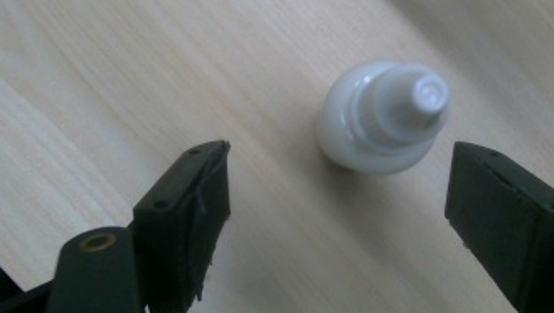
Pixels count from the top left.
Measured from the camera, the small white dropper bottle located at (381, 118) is 7.1 cm away.
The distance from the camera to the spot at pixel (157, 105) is 15.1 cm.
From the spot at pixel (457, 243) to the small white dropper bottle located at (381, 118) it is 10.2 cm.
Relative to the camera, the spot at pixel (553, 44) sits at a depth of 14.1 cm.
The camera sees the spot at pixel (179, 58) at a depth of 15.0 cm.
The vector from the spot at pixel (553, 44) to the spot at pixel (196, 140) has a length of 15.3 cm.
